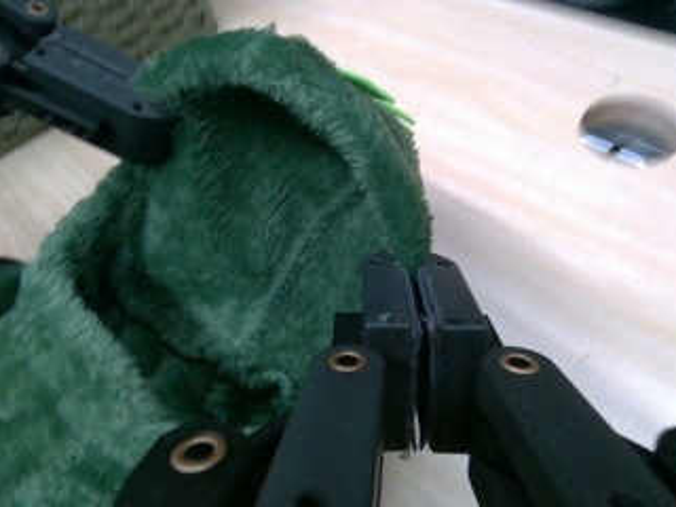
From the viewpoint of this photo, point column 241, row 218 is 6 in away.
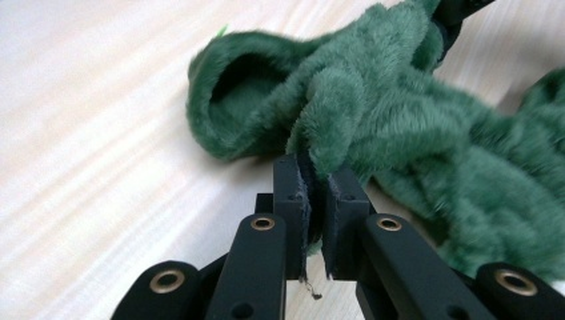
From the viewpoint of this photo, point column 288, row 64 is 7 in away.
